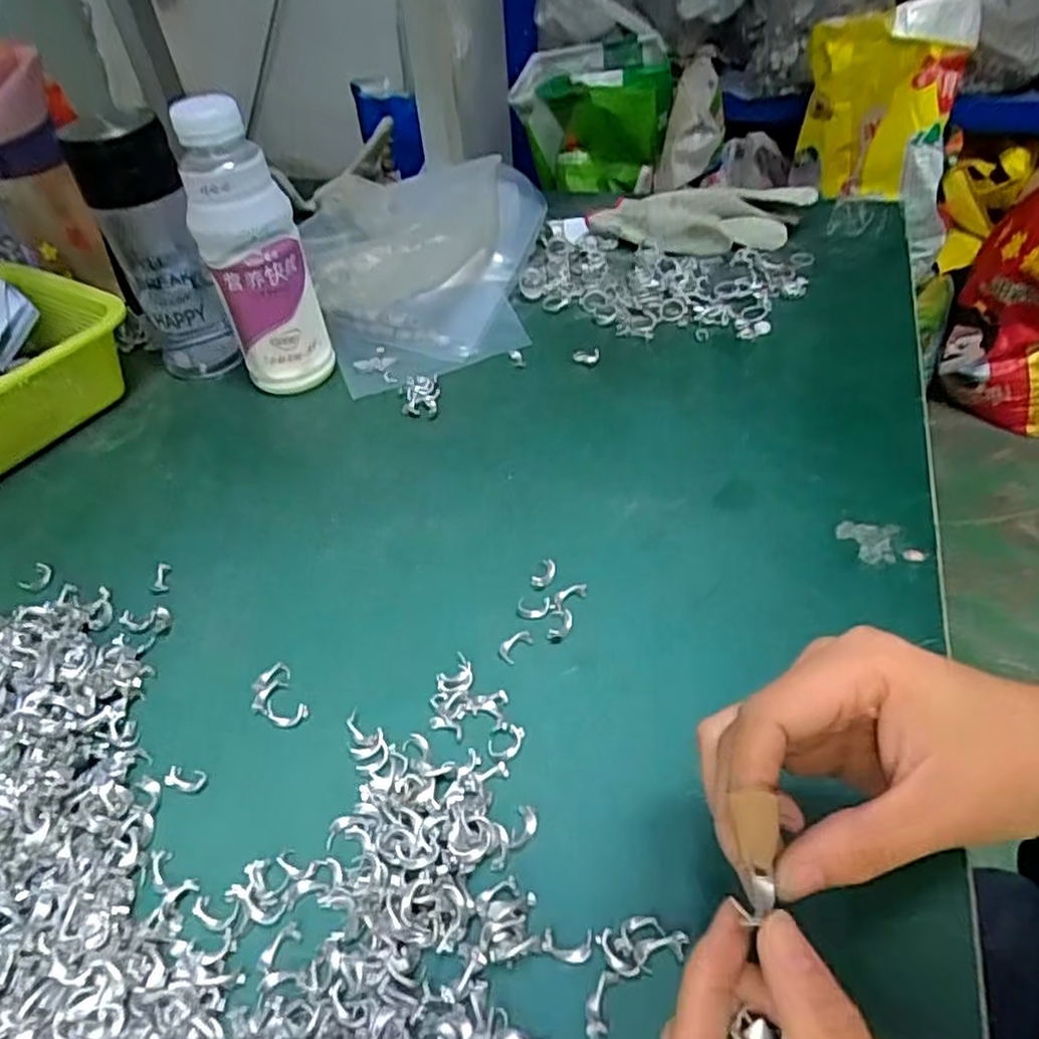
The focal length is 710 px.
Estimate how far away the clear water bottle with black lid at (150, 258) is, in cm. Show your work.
Edges: (103, 117), (206, 378)
Real span ≈ 20.9 cm
Span in pixels = √((206 - 103)² + (378 - 117)²) = 281 px
Depth = focal length · real span / span in pixels = 710 · 20.9 / 281 = 52.8 cm
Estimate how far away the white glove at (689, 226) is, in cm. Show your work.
Edges: (586, 222), (798, 222)
Real span ≈ 19.7 cm
Span in pixels = 798 - 586 = 212 px
Depth = focal length · real span / span in pixels = 710 · 19.7 / 212 = 66.0 cm
